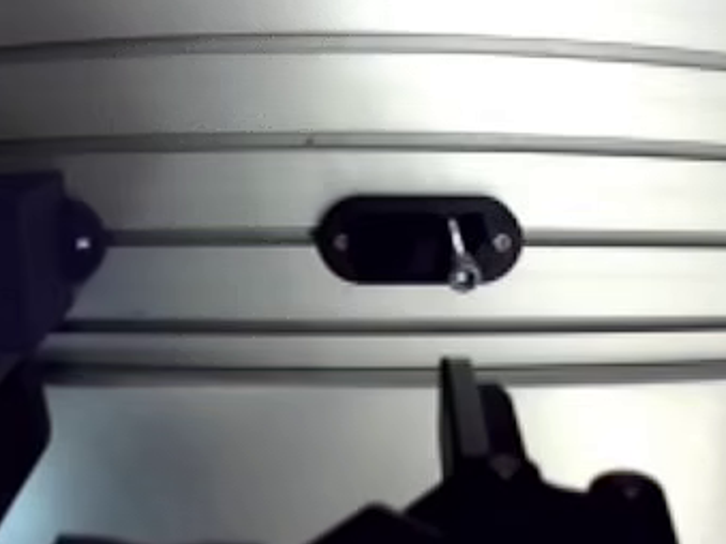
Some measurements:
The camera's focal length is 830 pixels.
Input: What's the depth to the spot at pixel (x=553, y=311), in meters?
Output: 0.440m.
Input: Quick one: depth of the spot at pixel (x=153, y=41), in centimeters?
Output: 39.8cm.
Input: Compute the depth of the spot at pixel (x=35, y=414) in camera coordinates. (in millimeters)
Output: 163mm.
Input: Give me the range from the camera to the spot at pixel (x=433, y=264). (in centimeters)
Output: 41.0cm.
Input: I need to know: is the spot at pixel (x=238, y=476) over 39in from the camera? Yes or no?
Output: No.
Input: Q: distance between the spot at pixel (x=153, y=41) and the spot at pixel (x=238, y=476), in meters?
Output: 0.242m.
